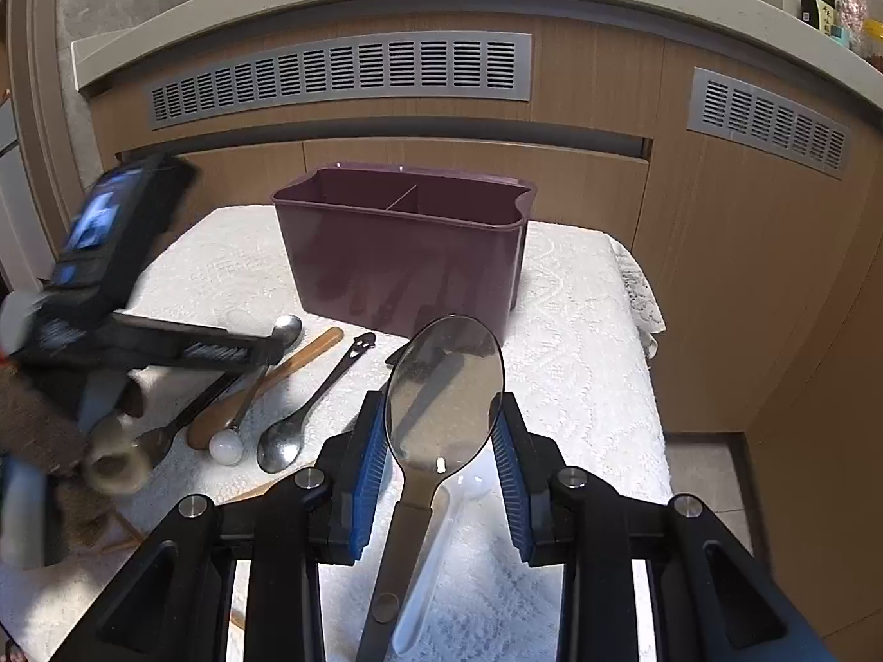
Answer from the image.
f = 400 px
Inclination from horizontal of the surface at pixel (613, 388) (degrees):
0°
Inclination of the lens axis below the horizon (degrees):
41°
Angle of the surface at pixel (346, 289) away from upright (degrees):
1°
